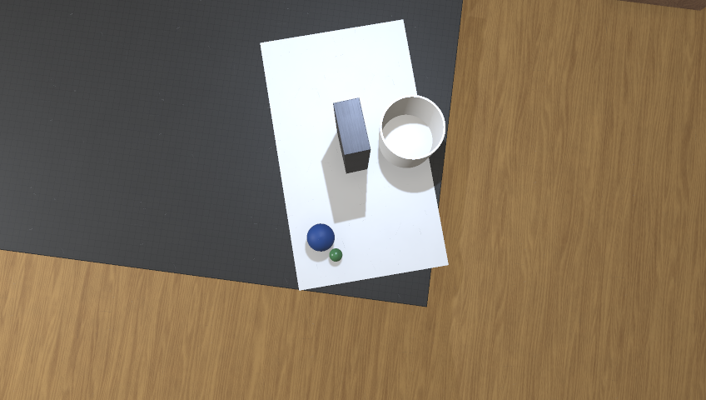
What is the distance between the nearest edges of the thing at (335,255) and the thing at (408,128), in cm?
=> 20.9
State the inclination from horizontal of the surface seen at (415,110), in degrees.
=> 88
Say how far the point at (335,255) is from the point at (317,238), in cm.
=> 5.5
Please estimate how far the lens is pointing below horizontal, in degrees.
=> 85
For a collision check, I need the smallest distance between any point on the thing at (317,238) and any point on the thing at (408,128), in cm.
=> 18.3
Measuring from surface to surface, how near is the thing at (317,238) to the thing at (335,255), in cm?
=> 0.7
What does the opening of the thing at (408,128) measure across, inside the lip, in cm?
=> 11.6
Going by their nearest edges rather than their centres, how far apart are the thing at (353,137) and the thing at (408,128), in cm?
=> 3.1
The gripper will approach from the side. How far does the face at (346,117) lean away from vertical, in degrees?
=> 90
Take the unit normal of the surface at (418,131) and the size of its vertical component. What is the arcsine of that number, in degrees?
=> 90
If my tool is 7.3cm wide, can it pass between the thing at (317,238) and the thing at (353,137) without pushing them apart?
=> yes
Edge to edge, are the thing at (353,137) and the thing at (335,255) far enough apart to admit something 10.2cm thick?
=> yes
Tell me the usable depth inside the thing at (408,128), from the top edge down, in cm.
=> 12.3
